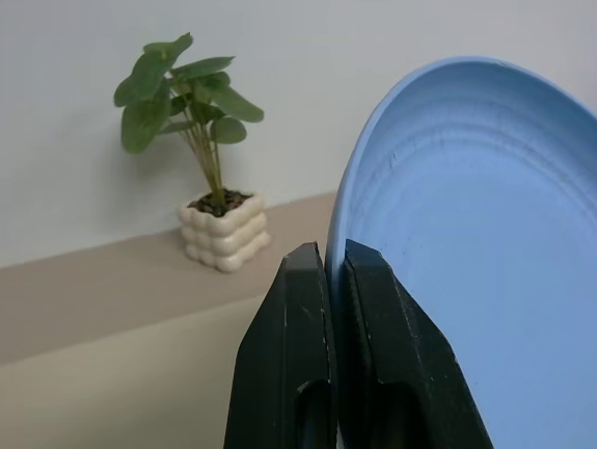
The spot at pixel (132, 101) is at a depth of 40cm.
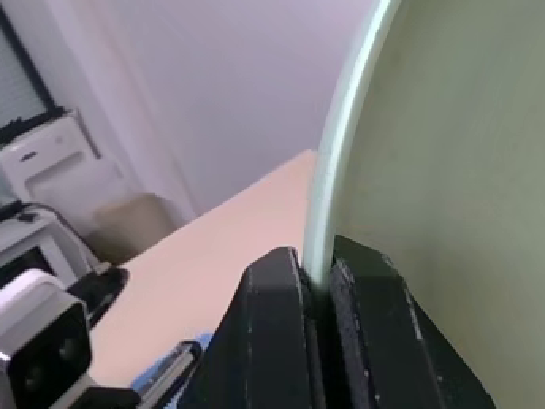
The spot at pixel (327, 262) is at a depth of 8cm.
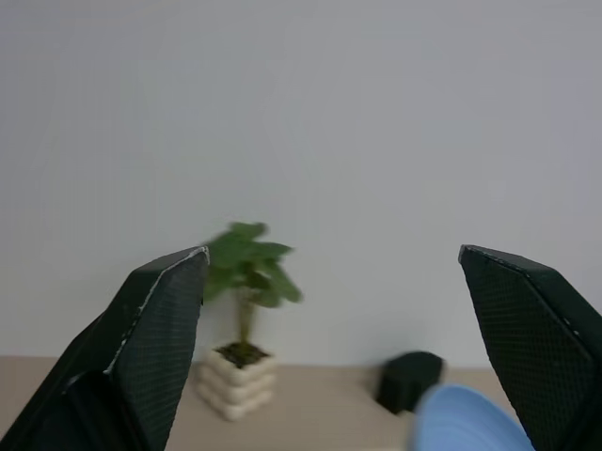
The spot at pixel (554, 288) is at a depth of 7cm.
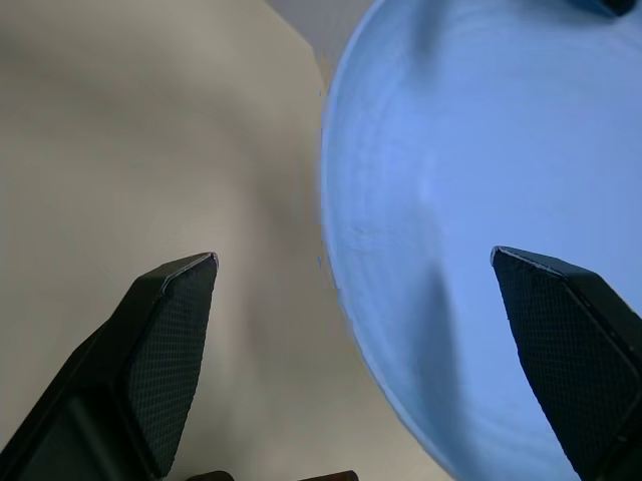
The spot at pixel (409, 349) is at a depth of 11cm.
